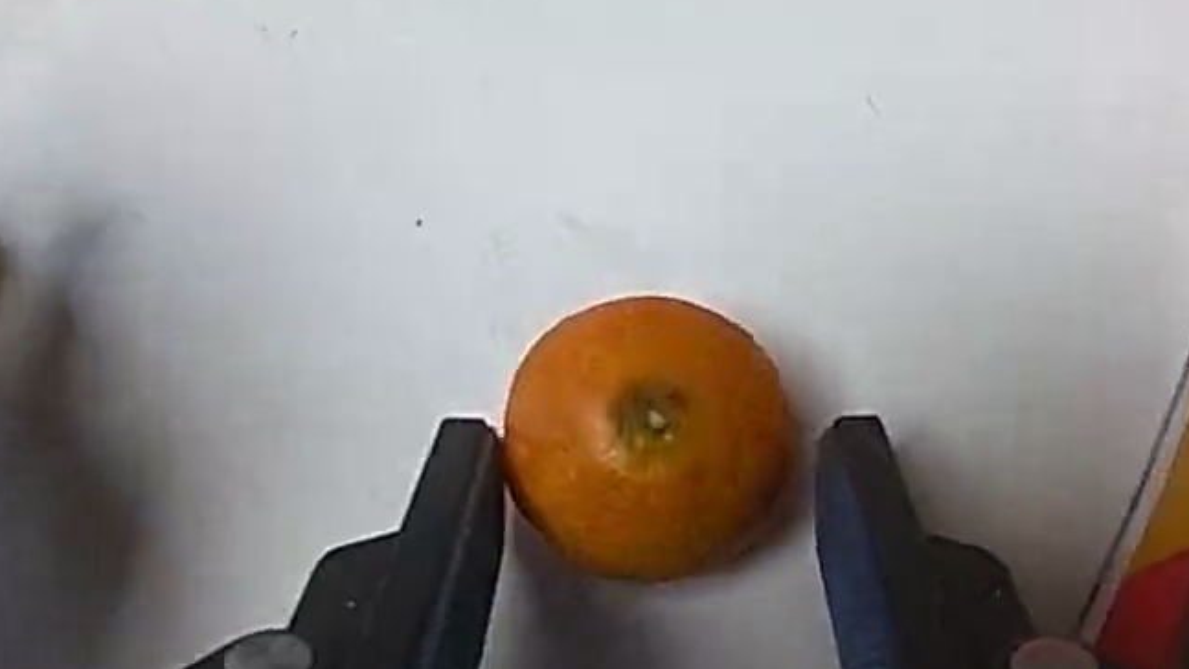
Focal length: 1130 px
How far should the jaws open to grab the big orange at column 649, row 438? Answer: Approximately 3.1 cm.
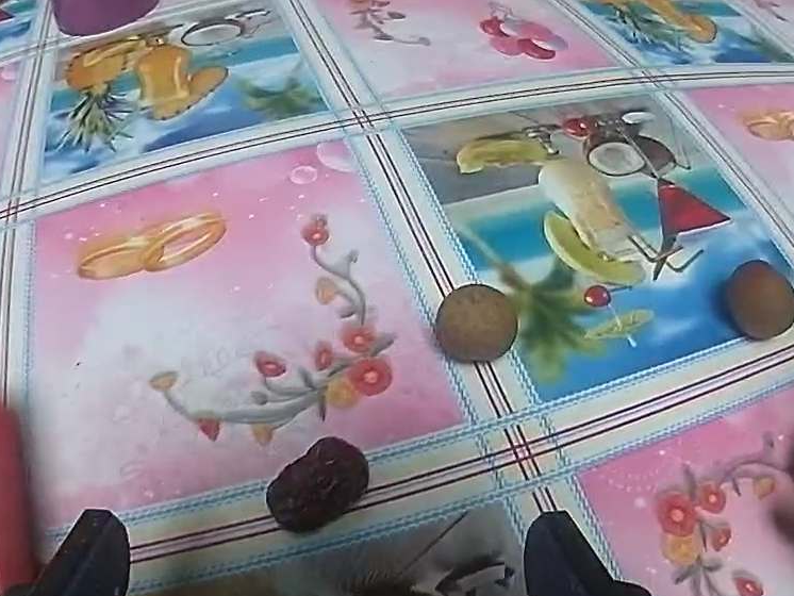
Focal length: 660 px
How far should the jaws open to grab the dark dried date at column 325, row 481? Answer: Approximately 1.7 cm.
